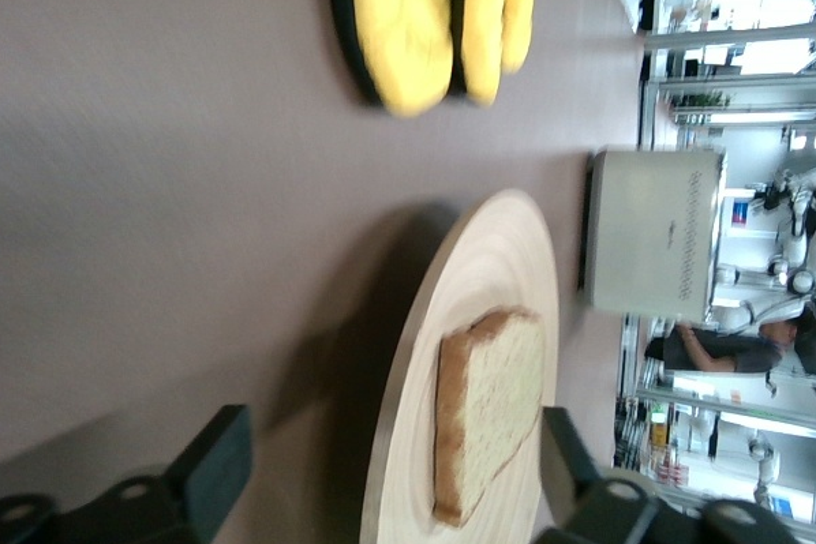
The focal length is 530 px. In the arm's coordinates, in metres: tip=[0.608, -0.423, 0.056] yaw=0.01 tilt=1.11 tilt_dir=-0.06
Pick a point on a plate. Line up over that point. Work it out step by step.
Plate: pixel (464, 318)
Going straight down, the gripper lands at: (246, 404)
Gap right in the picture ~ 0.151 m
Gap up in the picture ~ -0.008 m (as if seen from straight overhead; perspective puts the point's pixel above the landing spot)
Picture right, in the arm's axes = (cos(yaw), sin(yaw)) = (cos(0.01), sin(0.01)) = (1.000, 0.010)
Picture up, in the arm's axes = (-sin(yaw), cos(yaw)) = (-0.010, 1.000)
Move = gap right * picture right + gap up * picture up = 0.151 * (1.000, 0.010) + (-0.008) * (-0.010, 1.000) = (0.151, -0.006) m
New position = tip + move = (0.608, -0.423) + (0.151, -0.006) = (0.759, -0.429) m
Distance to move = sqrt(0.151**2 + (-0.006)**2) = 0.151 m
Already lined up (within 0.02 m)? 0.151 >= 0.02, so no
